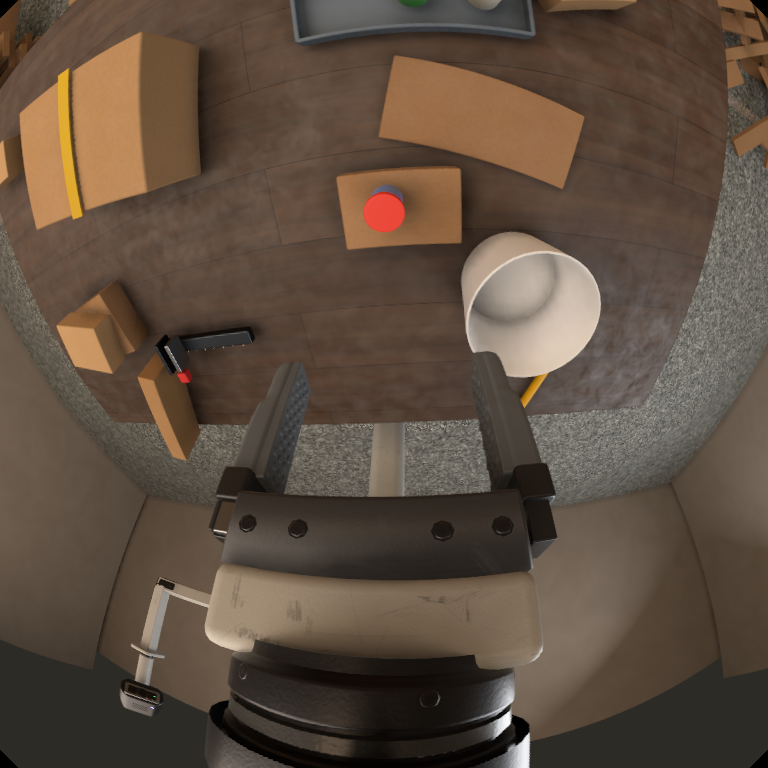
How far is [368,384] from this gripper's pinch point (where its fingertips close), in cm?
48.4

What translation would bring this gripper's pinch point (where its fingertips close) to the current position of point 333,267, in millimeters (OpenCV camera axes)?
(-77, -170, 324)

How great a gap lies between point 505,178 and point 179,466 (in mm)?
3147

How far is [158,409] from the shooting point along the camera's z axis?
0.550 m

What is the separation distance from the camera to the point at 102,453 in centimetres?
250.3

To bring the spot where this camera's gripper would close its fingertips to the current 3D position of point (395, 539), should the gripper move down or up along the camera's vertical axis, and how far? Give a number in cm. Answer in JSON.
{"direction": "down", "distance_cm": 3.7}

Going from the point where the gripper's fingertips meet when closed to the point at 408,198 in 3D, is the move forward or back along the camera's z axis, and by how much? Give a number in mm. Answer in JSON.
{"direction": "forward", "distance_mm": 211}

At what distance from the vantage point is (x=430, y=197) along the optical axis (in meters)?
0.339

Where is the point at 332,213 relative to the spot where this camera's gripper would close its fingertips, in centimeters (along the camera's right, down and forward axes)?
(-7.3, -23.1, 26.7)

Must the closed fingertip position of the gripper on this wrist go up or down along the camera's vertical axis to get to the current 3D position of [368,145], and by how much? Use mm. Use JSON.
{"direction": "up", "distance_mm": 301}

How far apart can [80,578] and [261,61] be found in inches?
162.08

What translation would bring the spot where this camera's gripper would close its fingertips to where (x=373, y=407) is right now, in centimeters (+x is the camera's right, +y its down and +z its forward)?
(-2.3, 5.3, 52.6)

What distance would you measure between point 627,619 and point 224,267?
11.564 ft

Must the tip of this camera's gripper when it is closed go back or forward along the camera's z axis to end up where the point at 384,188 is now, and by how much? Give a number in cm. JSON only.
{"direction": "forward", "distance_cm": 17.0}

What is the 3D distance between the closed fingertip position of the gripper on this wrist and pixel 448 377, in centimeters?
47.7

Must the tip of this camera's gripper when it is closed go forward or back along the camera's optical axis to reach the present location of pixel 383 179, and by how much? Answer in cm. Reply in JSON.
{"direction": "forward", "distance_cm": 19.6}

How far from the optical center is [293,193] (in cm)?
37.5

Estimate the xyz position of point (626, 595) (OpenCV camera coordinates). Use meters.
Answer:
(2.196, 1.916, 1.845)

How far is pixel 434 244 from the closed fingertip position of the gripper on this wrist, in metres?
0.358

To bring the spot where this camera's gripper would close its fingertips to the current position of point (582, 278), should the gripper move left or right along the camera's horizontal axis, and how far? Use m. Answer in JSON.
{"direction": "right", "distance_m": 0.255}
